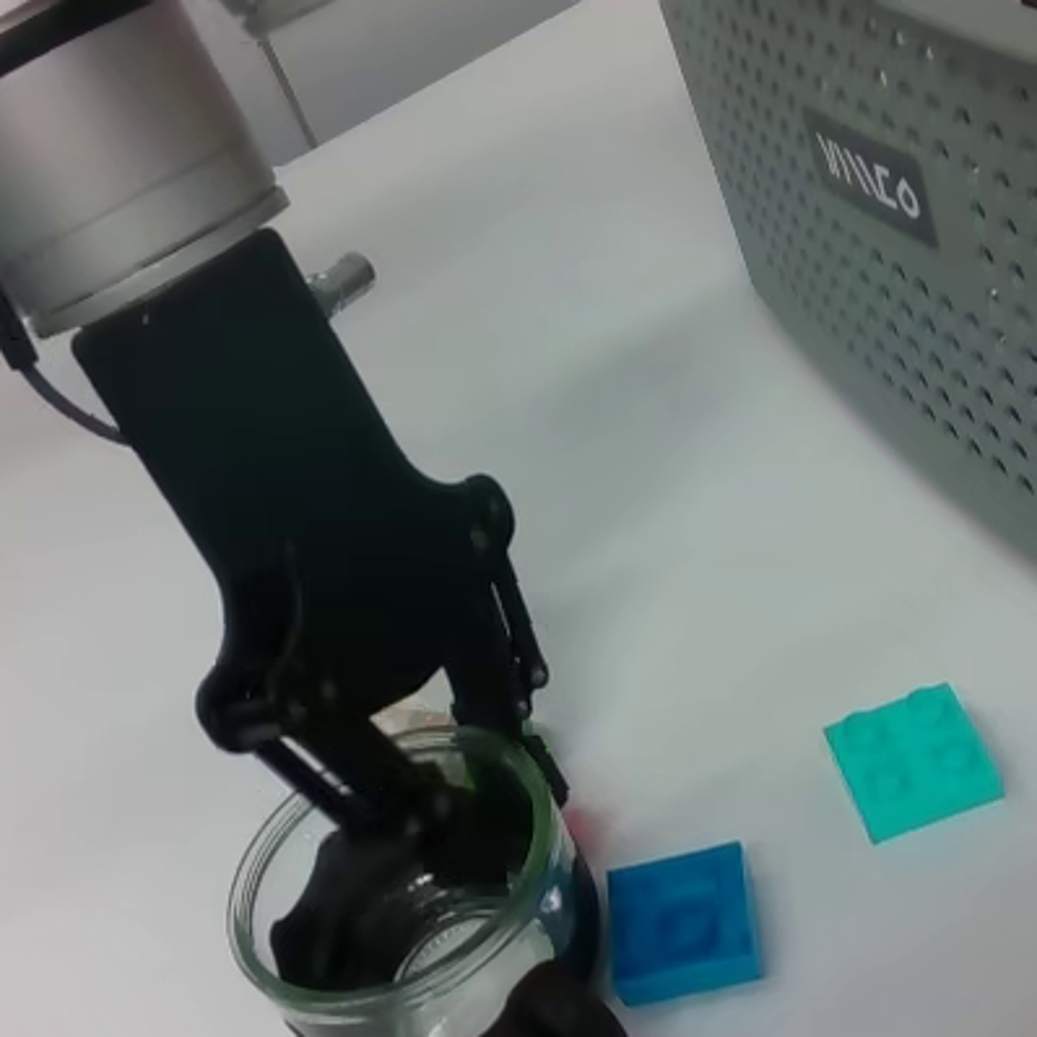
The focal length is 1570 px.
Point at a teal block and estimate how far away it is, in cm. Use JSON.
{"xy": [916, 765], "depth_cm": 36.1}
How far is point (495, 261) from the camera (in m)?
0.635
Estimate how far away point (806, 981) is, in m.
0.342
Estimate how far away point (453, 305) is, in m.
0.620
